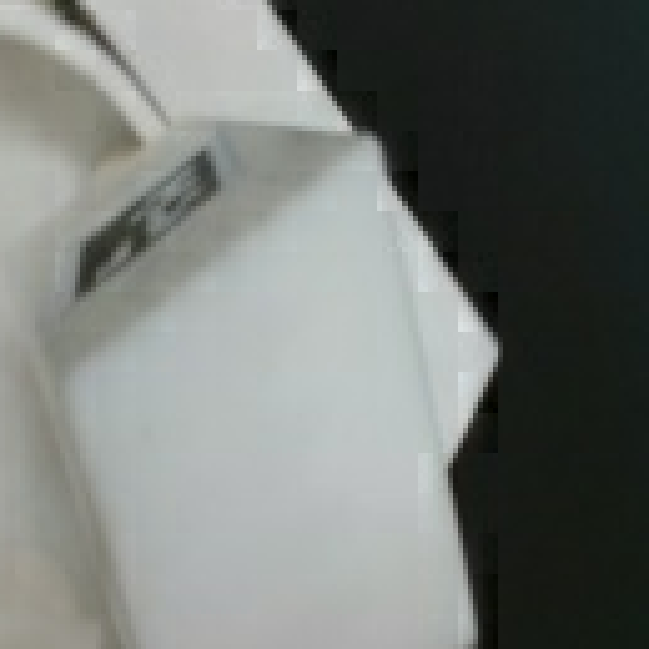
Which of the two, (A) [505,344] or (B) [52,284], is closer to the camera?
(B) [52,284]

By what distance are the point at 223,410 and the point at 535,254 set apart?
0.403 feet

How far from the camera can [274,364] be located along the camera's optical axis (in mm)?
83

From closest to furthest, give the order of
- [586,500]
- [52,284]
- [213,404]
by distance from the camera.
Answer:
[213,404]
[52,284]
[586,500]

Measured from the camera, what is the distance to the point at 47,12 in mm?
135

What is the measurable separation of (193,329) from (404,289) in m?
0.023

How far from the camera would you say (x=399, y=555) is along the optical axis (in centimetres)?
8.9

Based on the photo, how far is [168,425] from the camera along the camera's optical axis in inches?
3.22

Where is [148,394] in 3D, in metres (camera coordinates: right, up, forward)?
(-0.018, -0.004, 0.081)

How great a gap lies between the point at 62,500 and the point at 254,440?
99 millimetres

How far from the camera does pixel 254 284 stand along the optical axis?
82 millimetres

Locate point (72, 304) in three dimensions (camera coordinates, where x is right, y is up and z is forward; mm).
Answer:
(-31, 1, 96)

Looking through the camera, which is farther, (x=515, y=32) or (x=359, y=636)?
(x=515, y=32)

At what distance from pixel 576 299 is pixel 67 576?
0.122 m

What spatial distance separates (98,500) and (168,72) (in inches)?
2.66

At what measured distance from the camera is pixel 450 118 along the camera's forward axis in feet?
0.594

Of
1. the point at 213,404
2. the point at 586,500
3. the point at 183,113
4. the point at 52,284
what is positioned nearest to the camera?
the point at 213,404

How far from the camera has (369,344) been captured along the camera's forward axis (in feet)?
0.278

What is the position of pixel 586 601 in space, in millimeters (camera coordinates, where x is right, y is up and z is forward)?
(66, -39, 205)

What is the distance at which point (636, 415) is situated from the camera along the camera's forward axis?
20.0 cm

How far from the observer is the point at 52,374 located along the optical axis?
8.3cm

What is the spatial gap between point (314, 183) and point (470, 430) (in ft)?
0.388

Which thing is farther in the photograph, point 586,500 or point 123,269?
point 586,500
